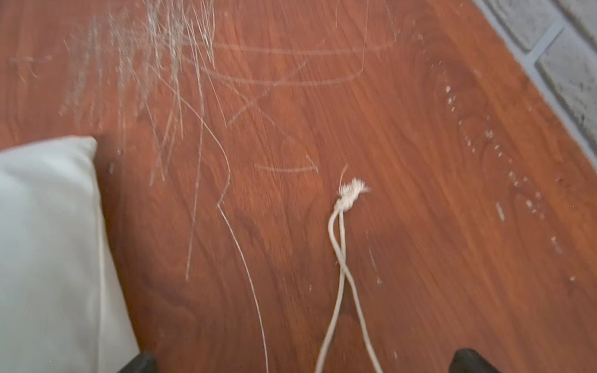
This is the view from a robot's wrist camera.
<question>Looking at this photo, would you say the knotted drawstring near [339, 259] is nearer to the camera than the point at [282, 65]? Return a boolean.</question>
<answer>True</answer>
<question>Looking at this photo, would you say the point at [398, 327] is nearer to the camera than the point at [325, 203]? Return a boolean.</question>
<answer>True</answer>
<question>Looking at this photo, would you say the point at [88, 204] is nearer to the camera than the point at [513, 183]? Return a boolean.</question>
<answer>True</answer>
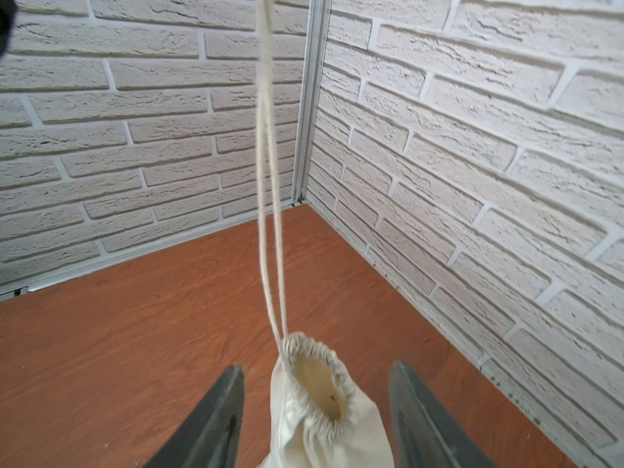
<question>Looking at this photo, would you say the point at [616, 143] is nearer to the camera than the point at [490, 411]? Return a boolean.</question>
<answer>True</answer>
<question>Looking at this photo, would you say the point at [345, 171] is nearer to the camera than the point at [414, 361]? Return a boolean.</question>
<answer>False</answer>
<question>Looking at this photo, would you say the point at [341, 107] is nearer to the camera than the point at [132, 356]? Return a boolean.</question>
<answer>False</answer>
